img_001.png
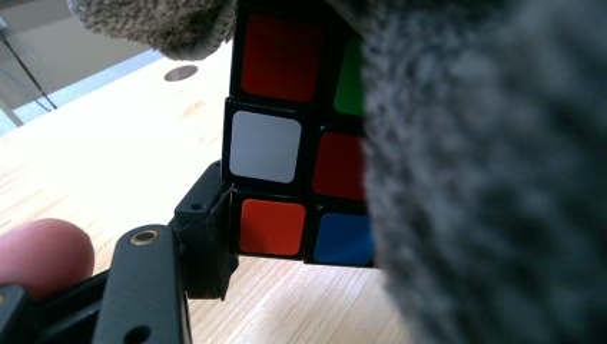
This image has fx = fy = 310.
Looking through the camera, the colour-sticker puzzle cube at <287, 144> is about 0.094 meters away.
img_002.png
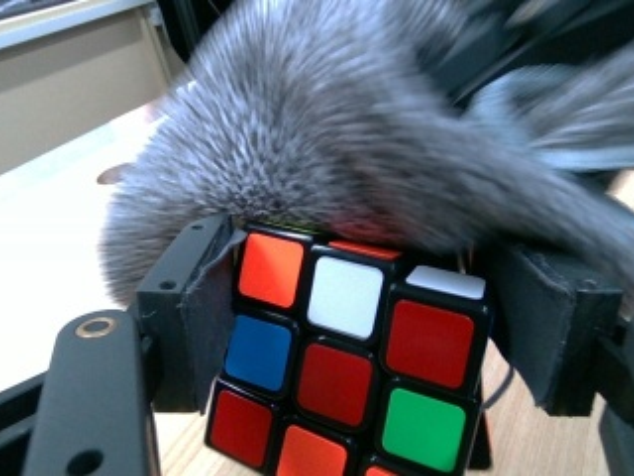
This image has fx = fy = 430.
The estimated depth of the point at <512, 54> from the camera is 0.097 meters.
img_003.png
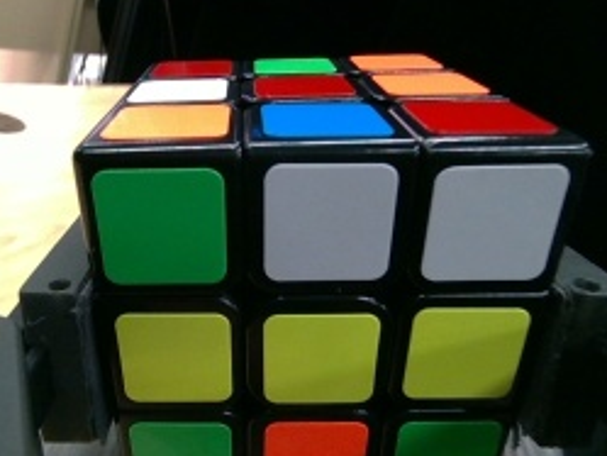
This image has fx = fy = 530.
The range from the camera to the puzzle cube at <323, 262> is 0.073 meters.
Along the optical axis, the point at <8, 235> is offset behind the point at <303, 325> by 0.234 meters.
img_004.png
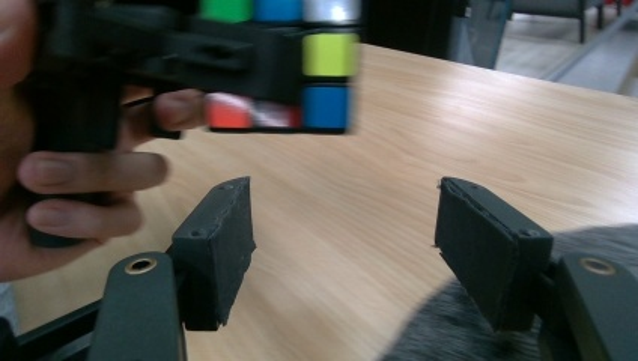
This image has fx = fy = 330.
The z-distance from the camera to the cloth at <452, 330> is 0.157 meters.
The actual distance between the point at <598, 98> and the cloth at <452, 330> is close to 0.402 meters.
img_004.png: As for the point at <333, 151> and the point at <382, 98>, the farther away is the point at <382, 98>.
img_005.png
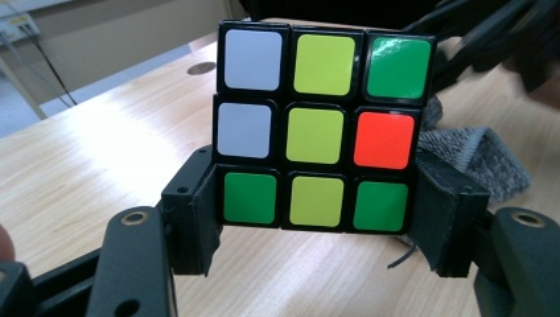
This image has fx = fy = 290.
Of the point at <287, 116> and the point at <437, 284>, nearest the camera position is the point at <287, 116>.
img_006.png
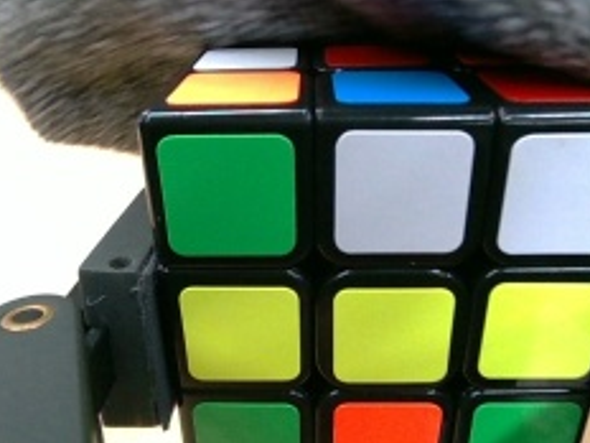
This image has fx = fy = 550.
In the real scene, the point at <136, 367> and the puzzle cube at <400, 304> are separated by 0.037 meters, point to point.
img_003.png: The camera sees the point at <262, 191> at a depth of 0.068 meters.
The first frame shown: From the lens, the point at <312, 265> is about 0.193 meters away.
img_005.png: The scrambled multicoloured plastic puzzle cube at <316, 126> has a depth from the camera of 0.083 meters.
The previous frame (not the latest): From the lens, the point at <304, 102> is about 0.082 meters away.
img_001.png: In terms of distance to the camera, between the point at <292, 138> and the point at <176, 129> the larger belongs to the point at <176, 129>.
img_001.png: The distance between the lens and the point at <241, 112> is 0.091 meters.
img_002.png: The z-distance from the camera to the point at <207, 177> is 0.123 meters.
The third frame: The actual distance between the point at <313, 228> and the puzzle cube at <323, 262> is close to 0.005 meters.
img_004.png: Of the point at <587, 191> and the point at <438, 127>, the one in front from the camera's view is the point at <587, 191>.
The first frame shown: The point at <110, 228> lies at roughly 0.240 meters from the camera.
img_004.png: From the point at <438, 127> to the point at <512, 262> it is 0.321 meters.
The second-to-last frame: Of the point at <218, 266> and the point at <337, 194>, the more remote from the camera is the point at <218, 266>.
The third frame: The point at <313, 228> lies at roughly 0.071 meters from the camera.
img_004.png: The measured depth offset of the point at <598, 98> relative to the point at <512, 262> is 0.325 meters.
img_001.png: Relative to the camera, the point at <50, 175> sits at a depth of 0.303 meters.
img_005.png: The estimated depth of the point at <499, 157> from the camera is 0.190 meters.
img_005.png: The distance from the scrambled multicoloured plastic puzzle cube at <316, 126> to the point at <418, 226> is 0.041 meters.
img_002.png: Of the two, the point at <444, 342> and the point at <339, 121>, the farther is the point at <339, 121>.
